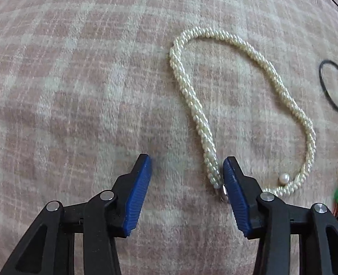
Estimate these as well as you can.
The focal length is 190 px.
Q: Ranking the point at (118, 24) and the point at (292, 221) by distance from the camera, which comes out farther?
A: the point at (118, 24)
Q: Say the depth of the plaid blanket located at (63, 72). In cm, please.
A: approx. 11.9 cm
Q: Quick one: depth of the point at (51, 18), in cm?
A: approx. 12.2 cm
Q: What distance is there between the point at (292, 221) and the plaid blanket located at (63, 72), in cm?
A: approx. 16.7 cm
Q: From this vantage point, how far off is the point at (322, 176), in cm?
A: approx. 13.4 cm
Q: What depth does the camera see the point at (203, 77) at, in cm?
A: approx. 13.2 cm
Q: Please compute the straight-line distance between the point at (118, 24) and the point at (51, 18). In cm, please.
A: approx. 7.1 cm
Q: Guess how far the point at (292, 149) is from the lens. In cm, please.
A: approx. 13.3 cm
